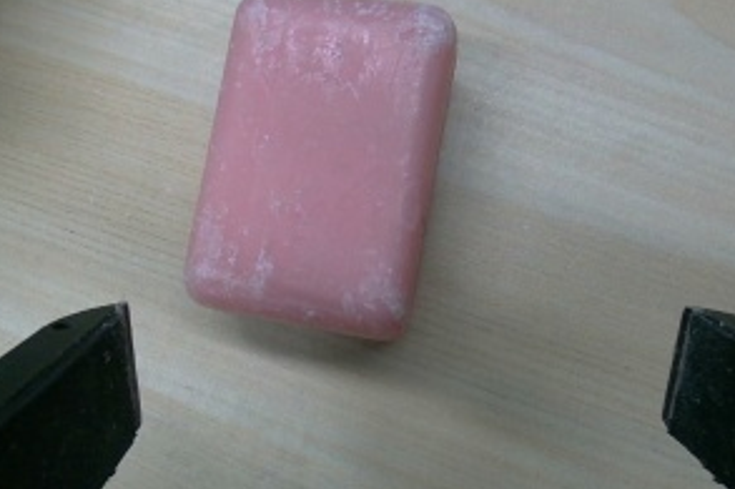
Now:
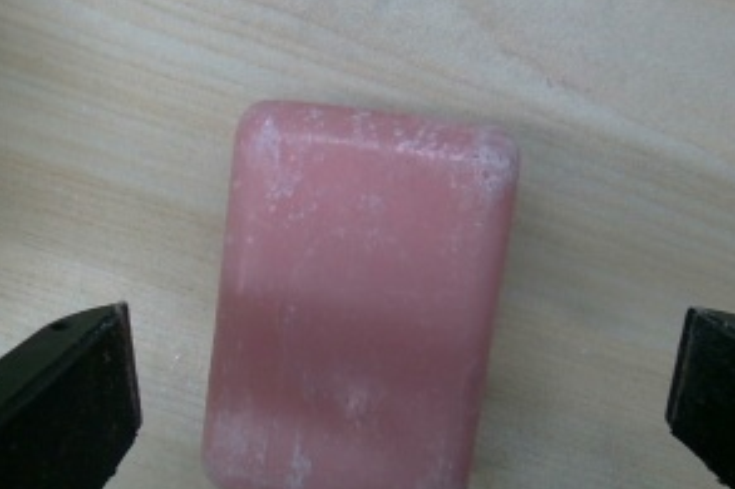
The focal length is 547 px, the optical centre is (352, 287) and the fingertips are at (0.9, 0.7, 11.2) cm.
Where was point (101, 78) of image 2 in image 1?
[140, 6]
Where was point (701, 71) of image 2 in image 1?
out of view
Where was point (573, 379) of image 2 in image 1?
[516, 252]
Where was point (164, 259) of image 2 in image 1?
[175, 146]
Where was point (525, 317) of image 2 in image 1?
[470, 195]
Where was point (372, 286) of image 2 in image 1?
[331, 120]
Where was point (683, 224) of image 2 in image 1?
[611, 120]
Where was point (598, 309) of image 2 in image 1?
[537, 191]
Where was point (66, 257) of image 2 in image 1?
[96, 144]
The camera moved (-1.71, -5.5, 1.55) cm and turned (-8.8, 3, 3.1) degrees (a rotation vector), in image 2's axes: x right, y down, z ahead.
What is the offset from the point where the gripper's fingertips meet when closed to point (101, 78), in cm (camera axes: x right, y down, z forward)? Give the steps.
Same point in image 1: (140, 6)
Lens distortion: small
Without the rotation = (140, 6) rotated by (8.8, -3, -3.1) degrees = (64, -104)
Disparity in y = -104 − 78 = -182 px
Pixels from centre = -104 − 287 = -391 px
Depth = (focal length × move down − pixels from centre × move ahead) ÷ disparity = (547 × (-5.5) − (-391) × 1.55) ÷ (-182) = (-3008.5 − (-606.05)) ÷ (-182) = -2402.45 ÷ (-182) = 13.2 cm
Right of the camera = (x − centre x) × depth ÷ focal length = (101 − 352) × 13.2 ÷ 547 = -6.1 cm
Down from the camera = (y − centre y) × depth ÷ focal length = (78 − 287) × 13.2 ÷ 547 = -5.0 cm
From the fingertips = (right, down, depth) − fingertips = (-6.1, -5.0, 13.2) − (0.9, 0.7, 11.2) = (-7.0, -5.7, 2.0) cm
Would closing now pinch that exact spot? no
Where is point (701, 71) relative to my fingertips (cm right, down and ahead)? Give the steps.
Same point in image 1: out of view, so can't triangulate
Depth ≈ 11.8 cm
Right of the camera = (x − centre x) × depth ÷ focal length = (701 − 352) × 11.8 ÷ 547 = 7.5 cm
Down from the camera = (y − centre y) × depth ÷ focal length = (71 − 287) × 11.8 ÷ 547 = -4.7 cm
From the fingertips = (right, down, depth) − fingertips = (7.5, -4.7, 11.8) − (0.9, 0.7, 11.2) = (6.6, -5.4, 0.6) cm
Would closing now pinch that exact spot? no
